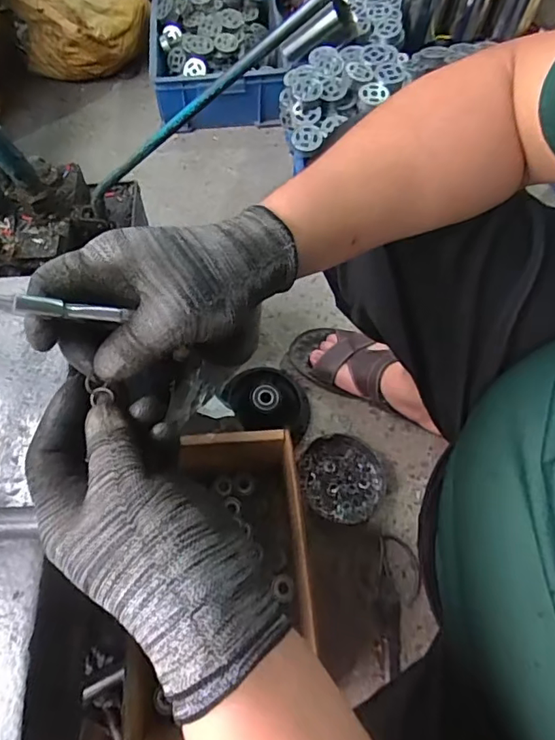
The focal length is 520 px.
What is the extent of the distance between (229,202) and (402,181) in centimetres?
82.2

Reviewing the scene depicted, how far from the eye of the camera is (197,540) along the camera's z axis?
0.251m

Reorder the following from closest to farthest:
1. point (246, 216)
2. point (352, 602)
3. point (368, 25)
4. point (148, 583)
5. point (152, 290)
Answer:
1. point (148, 583)
2. point (152, 290)
3. point (246, 216)
4. point (352, 602)
5. point (368, 25)

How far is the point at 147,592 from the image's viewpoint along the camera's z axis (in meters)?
0.238

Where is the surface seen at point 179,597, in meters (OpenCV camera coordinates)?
(-0.044, 0.095, 0.239)

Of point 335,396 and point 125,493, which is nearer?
point 125,493

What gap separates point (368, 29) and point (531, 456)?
101.6 cm

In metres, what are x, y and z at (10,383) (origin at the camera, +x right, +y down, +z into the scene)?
(-0.214, 0.009, 0.399)

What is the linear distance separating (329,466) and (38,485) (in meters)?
0.603

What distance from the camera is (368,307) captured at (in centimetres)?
50.1

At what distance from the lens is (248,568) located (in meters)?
0.269

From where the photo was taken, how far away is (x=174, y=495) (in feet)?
0.848

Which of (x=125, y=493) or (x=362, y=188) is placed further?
(x=362, y=188)

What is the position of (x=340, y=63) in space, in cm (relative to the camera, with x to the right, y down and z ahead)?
(11.4, -56.0, 88.2)

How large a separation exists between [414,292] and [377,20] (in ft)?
2.755

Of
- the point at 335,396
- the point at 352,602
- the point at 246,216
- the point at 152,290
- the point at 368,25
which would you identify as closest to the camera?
the point at 152,290

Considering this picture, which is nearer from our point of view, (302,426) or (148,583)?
(148,583)

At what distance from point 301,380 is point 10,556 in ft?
1.975

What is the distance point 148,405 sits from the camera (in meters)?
0.295

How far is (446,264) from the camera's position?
46.2cm

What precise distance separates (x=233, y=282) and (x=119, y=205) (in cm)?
51.7

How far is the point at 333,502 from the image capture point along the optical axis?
32.30 inches

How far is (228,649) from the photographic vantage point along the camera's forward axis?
24.1 centimetres
